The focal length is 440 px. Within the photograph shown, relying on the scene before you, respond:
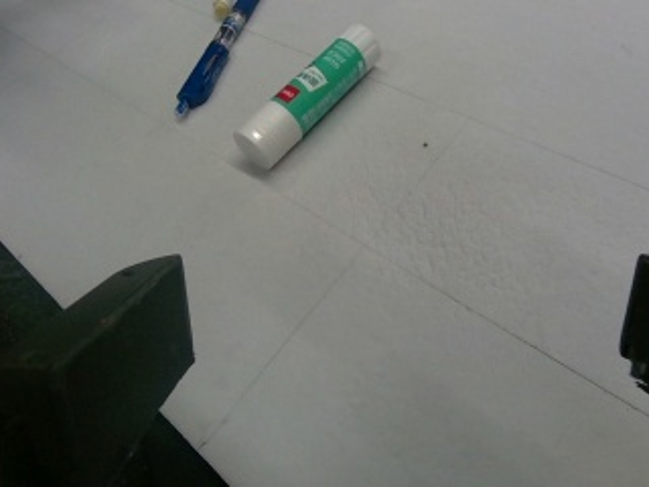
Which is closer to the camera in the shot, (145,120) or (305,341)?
(305,341)

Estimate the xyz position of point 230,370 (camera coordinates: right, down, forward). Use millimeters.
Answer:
(-39, 54, 191)

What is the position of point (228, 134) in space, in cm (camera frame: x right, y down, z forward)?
(-5.5, -6.4, 26.4)

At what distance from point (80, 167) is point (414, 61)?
0.21m

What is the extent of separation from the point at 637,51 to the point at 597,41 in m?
0.02

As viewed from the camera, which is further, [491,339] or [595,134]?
[595,134]

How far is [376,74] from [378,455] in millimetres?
206

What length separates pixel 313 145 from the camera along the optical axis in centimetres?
24.3

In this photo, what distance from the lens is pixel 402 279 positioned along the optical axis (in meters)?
0.19

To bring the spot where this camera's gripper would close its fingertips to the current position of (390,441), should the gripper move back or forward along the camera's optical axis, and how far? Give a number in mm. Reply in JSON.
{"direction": "forward", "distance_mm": 51}

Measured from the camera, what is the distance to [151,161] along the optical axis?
26.8 centimetres

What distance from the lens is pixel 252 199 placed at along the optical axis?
23.4cm

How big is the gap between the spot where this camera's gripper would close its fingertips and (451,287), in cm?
8.3

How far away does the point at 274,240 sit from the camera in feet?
0.72

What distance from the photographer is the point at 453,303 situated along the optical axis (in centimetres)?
18.1

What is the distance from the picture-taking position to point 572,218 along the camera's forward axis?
0.19 metres

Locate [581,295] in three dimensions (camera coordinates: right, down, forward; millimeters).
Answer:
(104, 21, 170)

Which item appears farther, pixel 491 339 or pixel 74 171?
pixel 74 171

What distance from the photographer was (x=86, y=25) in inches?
14.31

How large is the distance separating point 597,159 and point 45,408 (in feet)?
0.74

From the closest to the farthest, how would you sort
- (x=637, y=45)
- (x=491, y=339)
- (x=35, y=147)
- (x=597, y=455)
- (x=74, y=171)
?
(x=597, y=455), (x=491, y=339), (x=637, y=45), (x=74, y=171), (x=35, y=147)

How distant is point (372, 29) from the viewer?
0.28m

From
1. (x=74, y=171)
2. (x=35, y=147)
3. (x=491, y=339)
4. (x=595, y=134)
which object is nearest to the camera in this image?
(x=491, y=339)

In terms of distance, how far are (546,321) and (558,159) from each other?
8.4 centimetres

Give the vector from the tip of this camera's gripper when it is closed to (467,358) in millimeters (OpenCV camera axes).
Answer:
(37, 39, 58)

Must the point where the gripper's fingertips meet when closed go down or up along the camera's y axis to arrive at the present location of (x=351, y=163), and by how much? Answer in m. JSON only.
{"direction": "up", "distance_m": 0.048}

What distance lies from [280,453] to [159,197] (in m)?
0.15
